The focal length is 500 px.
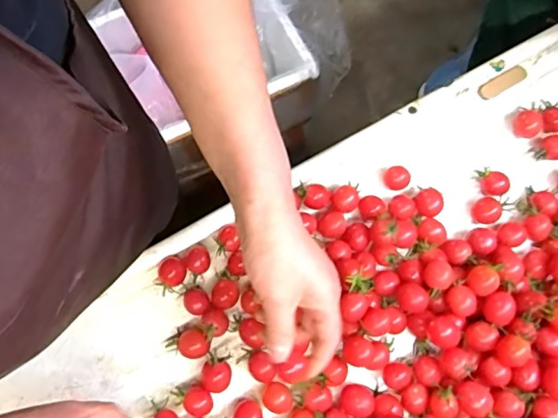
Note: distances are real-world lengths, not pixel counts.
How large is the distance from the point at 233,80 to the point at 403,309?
0.29m

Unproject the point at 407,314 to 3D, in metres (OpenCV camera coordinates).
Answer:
(0.128, 0.105, 0.506)

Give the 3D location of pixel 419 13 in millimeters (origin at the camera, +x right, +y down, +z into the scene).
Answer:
(422, -592, 1539)

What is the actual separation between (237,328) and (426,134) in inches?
11.87

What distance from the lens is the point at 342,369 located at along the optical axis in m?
0.49

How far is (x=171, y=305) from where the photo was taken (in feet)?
1.68

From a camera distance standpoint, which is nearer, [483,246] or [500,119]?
[483,246]

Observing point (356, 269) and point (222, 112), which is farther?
point (356, 269)

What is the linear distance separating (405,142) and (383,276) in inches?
6.22

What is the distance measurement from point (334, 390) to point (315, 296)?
16.9 cm

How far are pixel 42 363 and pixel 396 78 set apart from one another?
1487 mm

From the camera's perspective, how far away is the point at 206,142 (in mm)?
373

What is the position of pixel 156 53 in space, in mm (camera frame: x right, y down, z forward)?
(-89, -113, 359)

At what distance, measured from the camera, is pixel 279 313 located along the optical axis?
375 millimetres

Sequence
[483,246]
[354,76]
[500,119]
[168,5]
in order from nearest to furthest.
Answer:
[168,5] < [483,246] < [500,119] < [354,76]

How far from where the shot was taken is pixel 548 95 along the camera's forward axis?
1.954 ft

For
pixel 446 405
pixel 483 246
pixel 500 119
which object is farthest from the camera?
pixel 500 119

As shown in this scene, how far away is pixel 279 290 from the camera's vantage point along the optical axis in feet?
1.22

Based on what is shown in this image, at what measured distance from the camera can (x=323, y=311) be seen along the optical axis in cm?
38.6

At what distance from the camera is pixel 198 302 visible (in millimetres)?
499

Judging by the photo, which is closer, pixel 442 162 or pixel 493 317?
pixel 493 317

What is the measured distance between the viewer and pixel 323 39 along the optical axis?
1.14m

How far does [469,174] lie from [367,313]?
198 mm
